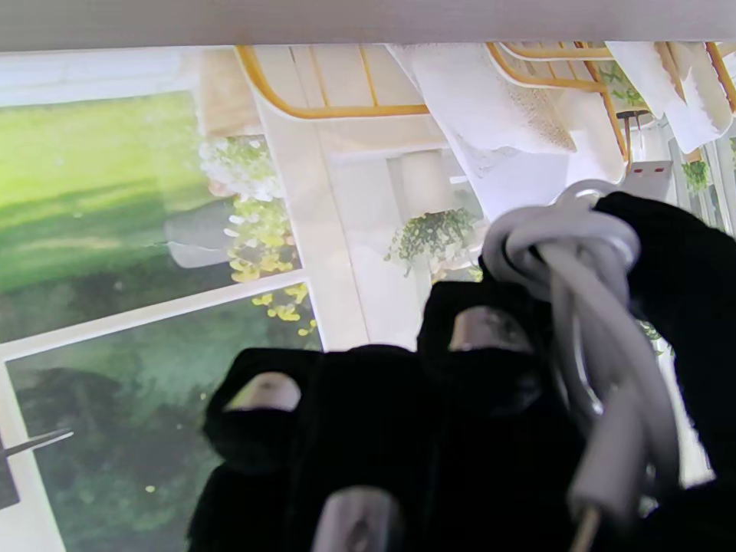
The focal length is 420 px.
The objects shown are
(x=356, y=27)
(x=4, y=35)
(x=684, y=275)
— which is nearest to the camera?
(x=684, y=275)

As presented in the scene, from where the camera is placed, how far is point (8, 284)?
12.96 inches

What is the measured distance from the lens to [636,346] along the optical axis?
2.50 inches

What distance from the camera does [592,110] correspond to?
54.5 centimetres

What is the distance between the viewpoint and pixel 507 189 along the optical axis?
0.49 meters

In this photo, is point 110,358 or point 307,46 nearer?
point 110,358

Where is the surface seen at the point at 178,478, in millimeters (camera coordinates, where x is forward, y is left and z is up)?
(353, 147, -159)

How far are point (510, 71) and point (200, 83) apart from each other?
34.7cm

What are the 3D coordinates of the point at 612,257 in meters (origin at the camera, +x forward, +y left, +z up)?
(0.073, -0.046, 0.004)

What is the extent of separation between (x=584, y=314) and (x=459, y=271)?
16.04 inches

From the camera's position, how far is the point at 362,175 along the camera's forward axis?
0.42 metres

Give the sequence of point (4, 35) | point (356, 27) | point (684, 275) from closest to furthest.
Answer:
point (684, 275) → point (4, 35) → point (356, 27)

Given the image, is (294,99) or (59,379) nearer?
(59,379)

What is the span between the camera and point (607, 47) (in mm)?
553

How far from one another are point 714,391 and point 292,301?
36.1 cm

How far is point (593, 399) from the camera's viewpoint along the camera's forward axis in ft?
0.23

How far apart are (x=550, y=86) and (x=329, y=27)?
308mm

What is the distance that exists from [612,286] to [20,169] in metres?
0.40

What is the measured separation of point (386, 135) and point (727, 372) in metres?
0.41

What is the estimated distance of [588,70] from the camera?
21.38 inches

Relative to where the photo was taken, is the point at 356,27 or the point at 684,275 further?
the point at 356,27

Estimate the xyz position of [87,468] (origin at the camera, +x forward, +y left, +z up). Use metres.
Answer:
(0.334, 0.201, -0.140)

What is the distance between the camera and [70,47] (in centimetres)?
33.6
